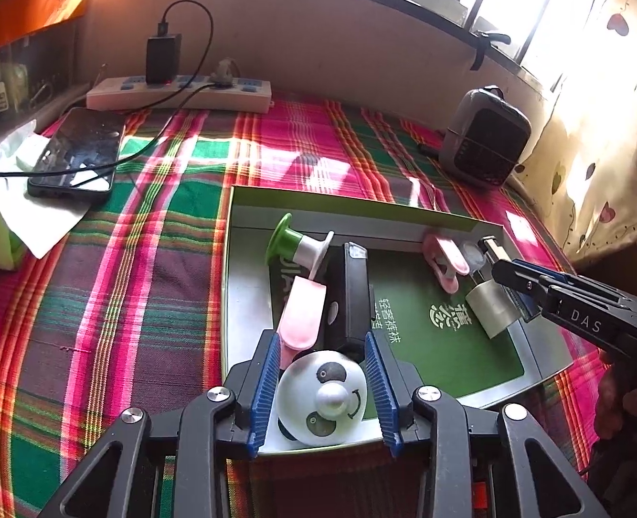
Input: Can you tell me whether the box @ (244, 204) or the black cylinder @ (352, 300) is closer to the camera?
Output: The black cylinder
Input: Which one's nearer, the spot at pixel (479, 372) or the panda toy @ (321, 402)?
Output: The panda toy @ (321, 402)
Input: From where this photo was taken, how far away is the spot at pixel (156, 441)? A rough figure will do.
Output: 0.06 meters
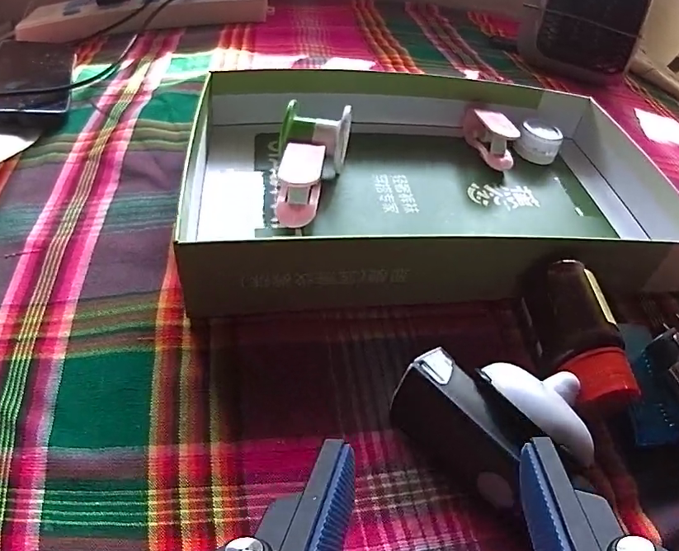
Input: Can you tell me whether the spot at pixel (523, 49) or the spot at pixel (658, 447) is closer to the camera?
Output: The spot at pixel (658, 447)
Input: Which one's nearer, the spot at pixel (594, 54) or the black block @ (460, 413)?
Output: The black block @ (460, 413)
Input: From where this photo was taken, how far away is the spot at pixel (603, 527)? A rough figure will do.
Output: 0.07 meters
